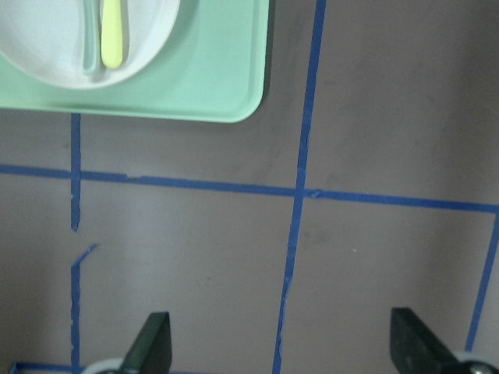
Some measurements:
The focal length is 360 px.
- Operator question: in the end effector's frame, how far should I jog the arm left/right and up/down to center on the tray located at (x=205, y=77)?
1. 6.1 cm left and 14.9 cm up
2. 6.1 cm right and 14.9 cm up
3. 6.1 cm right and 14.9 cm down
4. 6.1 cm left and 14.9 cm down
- 1.
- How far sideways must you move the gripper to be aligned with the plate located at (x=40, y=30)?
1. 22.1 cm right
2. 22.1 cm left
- 2.
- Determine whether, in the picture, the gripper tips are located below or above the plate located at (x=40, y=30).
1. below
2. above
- 1.
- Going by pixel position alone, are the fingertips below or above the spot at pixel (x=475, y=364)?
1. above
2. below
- 1.
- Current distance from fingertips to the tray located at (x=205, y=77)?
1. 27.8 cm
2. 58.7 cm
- 1.
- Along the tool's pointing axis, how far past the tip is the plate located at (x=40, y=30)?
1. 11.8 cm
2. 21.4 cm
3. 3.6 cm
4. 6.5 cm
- 2.
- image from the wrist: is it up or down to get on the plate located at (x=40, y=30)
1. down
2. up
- 2.
